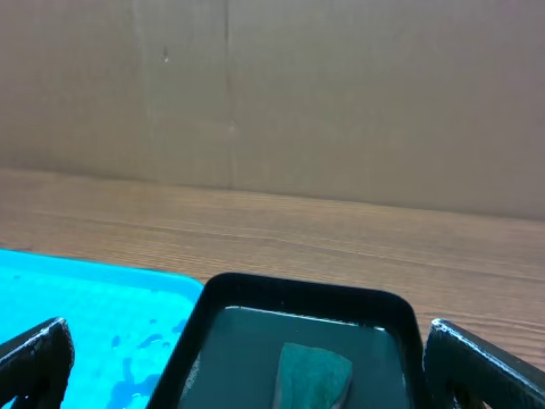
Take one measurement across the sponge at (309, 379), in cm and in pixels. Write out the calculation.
Physical size ≈ 5.0 cm
Opposite edges: (278, 375), (349, 385)
Size in pixels = sqrt((349 - 278)^2 + (385 - 375)^2) = 72 px
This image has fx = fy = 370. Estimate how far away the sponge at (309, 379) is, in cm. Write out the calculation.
Distance = focal length * physical size / size in pixels = 370 * 5.0 / 72 = 25.7 cm
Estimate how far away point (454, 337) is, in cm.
8.3
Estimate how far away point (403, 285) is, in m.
0.405
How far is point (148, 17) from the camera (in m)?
0.560
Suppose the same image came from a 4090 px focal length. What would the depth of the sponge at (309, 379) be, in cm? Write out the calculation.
Distance = focal length * physical size / size in pixels = 4090 * 5.0 / 72 = 284.0 cm
